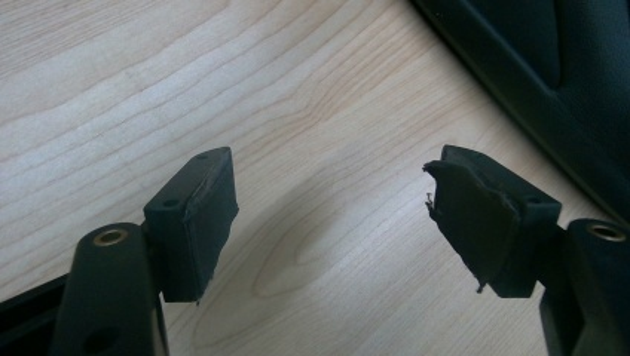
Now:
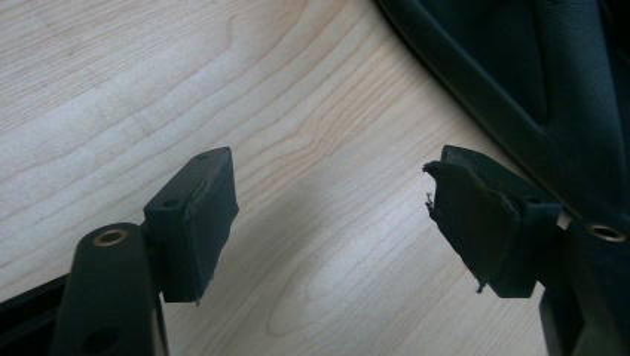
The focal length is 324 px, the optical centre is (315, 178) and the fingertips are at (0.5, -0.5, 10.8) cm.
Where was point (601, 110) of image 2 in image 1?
[618, 72]
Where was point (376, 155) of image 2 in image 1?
[373, 121]
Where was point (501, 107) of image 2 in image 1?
[511, 74]
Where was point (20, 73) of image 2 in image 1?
[14, 23]
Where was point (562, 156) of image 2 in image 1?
[573, 126]
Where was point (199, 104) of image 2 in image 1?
[194, 62]
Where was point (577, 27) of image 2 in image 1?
out of view
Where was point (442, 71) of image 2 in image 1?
[453, 35]
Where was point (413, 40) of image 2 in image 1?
[423, 1]
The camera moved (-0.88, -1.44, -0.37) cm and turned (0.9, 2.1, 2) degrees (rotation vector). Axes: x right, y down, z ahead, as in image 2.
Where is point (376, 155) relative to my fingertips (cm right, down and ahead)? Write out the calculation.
Same point in image 1: (373, 121)
Lens distortion: small
Without the rotation = (373, 121) rotated by (-0.9, -2.1, -2) degrees = (359, 125)
Disparity in y = 125 − 155 = -30 px
Pixels from centre = 125 − 178 = -53 px
Depth = (focal length × move down − pixels from centre × move ahead) ÷ disparity = (324 × (-1.44) − (-53) × (-0.37)) ÷ (-30) = (-466.56 − 19.61) ÷ (-30) = -486.17 ÷ (-30) = 16.2 cm
Right of the camera = (x − centre x) × depth ÷ focal length = (376 − 315) × 16.2 ÷ 324 = 3.0 cm
Down from the camera = (y − centre y) × depth ÷ focal length = (155 − 178) × 16.2 ÷ 324 = -1.1 cm
Offset = (right, down, depth) − fingertips = (3.0, -1.1, 16.2) − (0.5, -0.5, 10.8) = (2.5, -0.6, 5.4) cm
Would the fingertips close on that exact spot? no
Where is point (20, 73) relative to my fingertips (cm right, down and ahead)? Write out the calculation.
Same point in image 1: (14, 23)
Lens distortion: small
Without the rotation = (14, 23) rotated by (-0.9, -2.1, -2) degrees = (-12, 35)
Disparity in y = 35 − 73 = -38 px
Pixels from centre = 35 − 178 = -143 px
Depth = (focal length × move down − pixels from centre × move ahead) ÷ disparity = (324 × (-1.44) − (-143) × (-0.37)) ÷ (-38) = (-466.56 − 52.91) ÷ (-38) = -519.47 ÷ (-38) = 13.7 cm
Right of the camera = (x − centre x) × depth ÷ focal length = (20 − 315) × 13.7 ÷ 324 = -12.5 cm
Down from the camera = (y − centre y) × depth ÷ focal length = (73 − 178) × 13.7 ÷ 324 = -4.4 cm
Offset = (right, down, depth) − fingertips = (-12.5, -4.4, 13.7) − (0.5, -0.5, 10.8) = (-13.0, -3.9, 2.9) cm
Would the fingertips close on that exact spot? no
